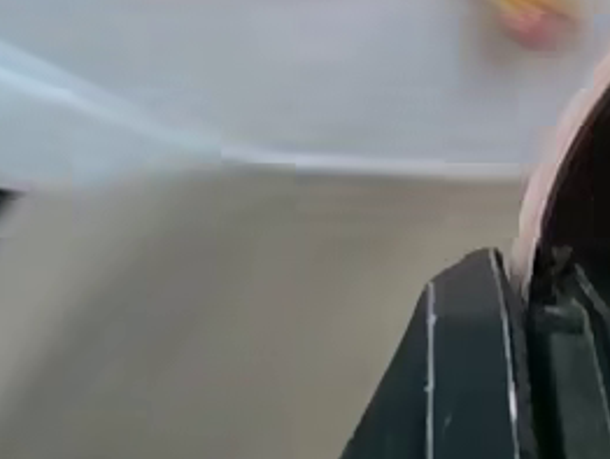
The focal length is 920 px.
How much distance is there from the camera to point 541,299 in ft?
0.265

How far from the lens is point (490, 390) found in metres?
0.066

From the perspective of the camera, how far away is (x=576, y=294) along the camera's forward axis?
0.254 ft

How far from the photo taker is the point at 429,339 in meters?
0.073

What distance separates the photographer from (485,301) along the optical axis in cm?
7.6

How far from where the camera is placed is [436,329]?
0.242ft

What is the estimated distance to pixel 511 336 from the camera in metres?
0.072

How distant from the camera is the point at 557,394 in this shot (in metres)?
0.067
